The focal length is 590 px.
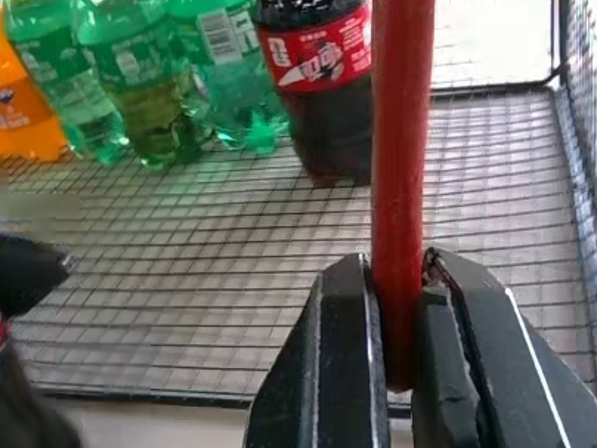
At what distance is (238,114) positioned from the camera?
373mm

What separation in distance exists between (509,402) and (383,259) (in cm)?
2.7

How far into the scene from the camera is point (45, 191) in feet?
1.376

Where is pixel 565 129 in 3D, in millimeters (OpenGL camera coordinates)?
(145, 51, -308)

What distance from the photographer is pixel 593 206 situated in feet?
0.808

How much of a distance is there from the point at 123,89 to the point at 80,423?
206 millimetres

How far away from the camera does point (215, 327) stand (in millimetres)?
259

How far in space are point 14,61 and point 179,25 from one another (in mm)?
146

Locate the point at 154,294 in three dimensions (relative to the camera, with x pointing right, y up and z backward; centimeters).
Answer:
(-7.0, -3.5, -29.1)

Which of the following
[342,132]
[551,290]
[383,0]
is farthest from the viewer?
[342,132]

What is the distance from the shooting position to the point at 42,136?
0.448m

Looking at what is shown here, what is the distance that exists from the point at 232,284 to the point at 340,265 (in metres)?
0.199

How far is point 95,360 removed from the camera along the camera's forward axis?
26.3 centimetres

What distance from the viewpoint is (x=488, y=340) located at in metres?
0.070

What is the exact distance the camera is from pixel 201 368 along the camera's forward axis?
9.52 inches

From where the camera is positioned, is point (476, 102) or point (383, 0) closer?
point (383, 0)

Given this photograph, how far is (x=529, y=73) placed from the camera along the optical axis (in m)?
0.361

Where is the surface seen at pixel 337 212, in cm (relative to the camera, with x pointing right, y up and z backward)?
(2.1, 0.6, -31.3)

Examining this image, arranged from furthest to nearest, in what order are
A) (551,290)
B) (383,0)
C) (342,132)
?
(342,132) > (551,290) > (383,0)

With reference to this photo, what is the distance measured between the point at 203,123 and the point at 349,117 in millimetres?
120

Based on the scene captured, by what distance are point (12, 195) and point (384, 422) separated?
42.0 cm

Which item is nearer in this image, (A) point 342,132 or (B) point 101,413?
(B) point 101,413

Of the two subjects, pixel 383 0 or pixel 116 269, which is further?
pixel 116 269
